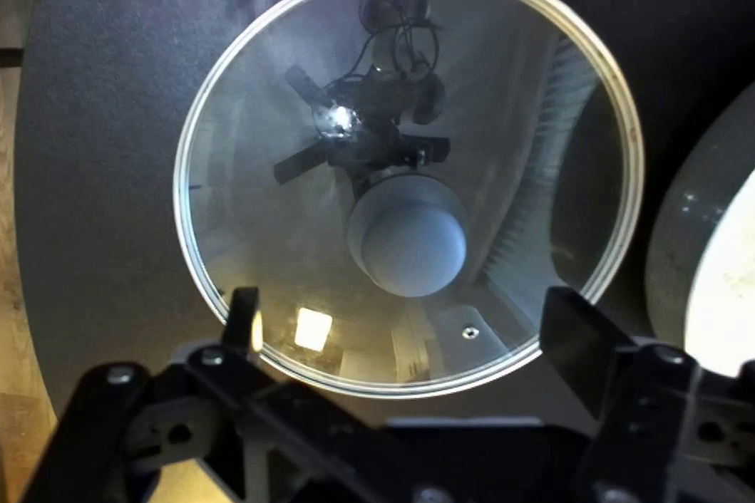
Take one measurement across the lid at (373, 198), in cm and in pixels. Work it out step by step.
True size: about 26.5 cm
Opposite edges: (174, 198), (639, 198)
Size in pixels = 639 - 174 = 465 px
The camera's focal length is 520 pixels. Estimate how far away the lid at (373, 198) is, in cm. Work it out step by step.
Distance from the camera = focal length * true size / size in pixels = 520 * 26.5 / 465 = 29.6 cm
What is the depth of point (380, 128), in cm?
29.1
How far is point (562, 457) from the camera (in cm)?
8.8
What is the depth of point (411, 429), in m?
0.094
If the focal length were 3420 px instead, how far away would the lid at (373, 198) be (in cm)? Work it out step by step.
Distance from the camera = focal length * true size / size in pixels = 3420 * 26.5 / 465 = 194.9 cm
